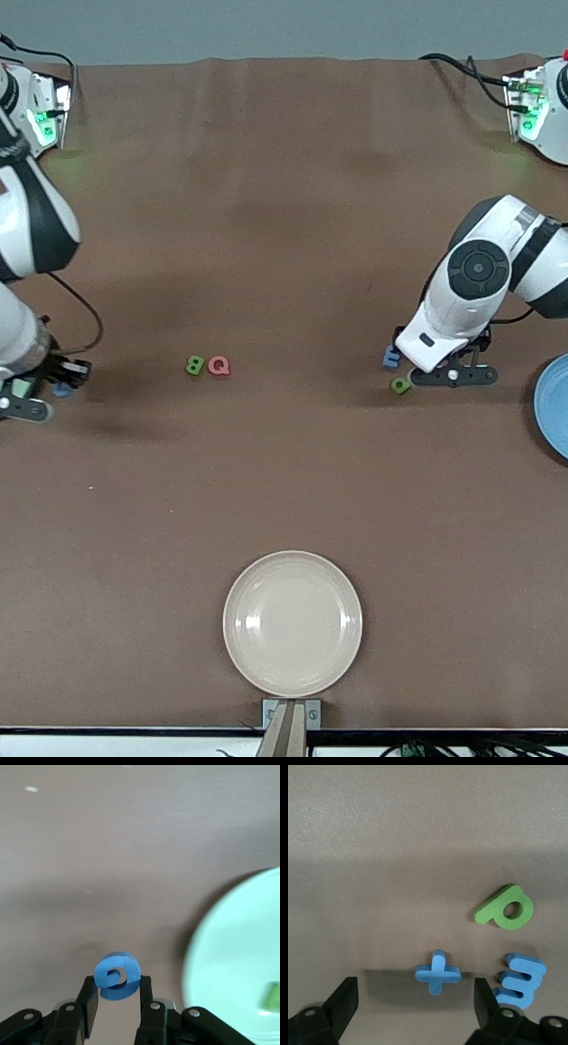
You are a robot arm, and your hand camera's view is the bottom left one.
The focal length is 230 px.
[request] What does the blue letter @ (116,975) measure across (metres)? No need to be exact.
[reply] The blue letter @ (116,975): about 0.03 metres.
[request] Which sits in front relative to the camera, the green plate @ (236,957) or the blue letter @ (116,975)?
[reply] Going with the blue letter.
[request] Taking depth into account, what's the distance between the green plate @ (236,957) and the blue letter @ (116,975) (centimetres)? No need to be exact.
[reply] Best guess: 13 centimetres.
